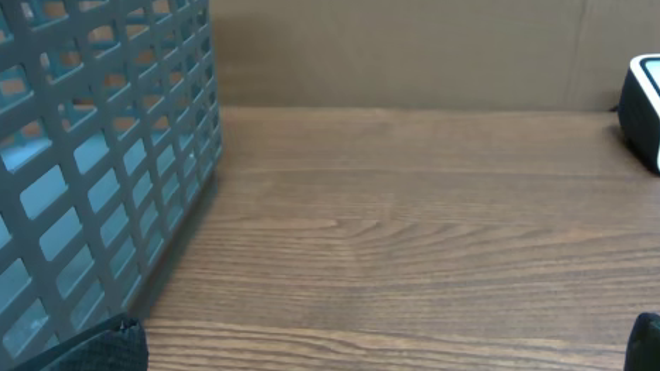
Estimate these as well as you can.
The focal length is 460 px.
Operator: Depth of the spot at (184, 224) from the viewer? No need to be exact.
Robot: Roughly 417 mm.
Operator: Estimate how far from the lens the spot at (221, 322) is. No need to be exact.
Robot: 322 mm from the camera.
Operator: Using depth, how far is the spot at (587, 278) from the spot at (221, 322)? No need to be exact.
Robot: Somewhere around 262 mm.
